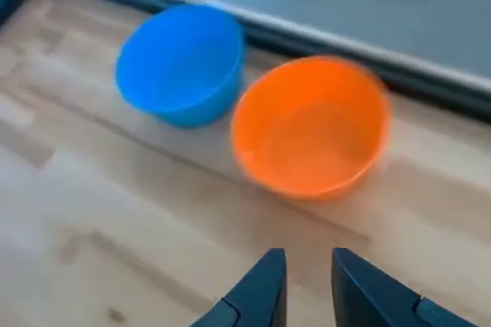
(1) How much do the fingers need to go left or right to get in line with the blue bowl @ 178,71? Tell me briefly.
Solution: About 11.2 cm left, I think.
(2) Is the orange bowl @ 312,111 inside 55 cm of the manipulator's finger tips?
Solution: yes
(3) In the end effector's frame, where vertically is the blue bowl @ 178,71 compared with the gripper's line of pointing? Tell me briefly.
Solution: 4.0 cm up relative to the gripper axis.
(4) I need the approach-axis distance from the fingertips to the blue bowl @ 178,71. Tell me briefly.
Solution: Roughly 31.5 cm ahead of the tips.
